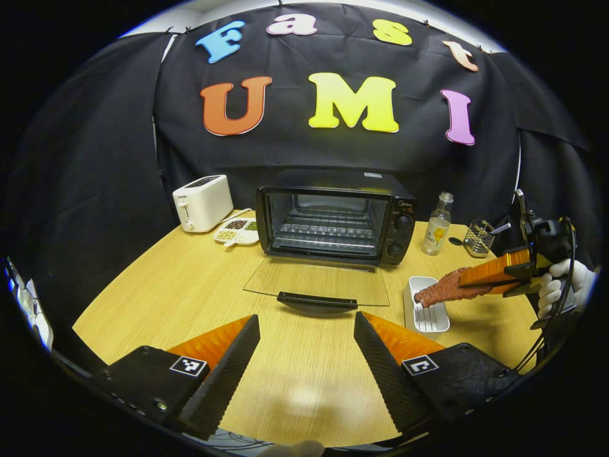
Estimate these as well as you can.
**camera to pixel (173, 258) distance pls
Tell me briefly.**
Around 48 cm.

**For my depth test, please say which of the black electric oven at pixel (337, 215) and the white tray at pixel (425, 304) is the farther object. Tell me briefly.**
The farther one is the black electric oven.

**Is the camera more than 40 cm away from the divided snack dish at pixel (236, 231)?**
Yes.

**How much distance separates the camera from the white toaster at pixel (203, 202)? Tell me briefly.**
Depth: 56 cm.

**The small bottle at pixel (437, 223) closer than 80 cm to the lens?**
Yes.

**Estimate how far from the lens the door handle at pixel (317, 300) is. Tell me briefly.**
It's roughly 31 cm from the lens.

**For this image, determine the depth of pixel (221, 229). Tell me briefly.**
Roughly 60 cm.

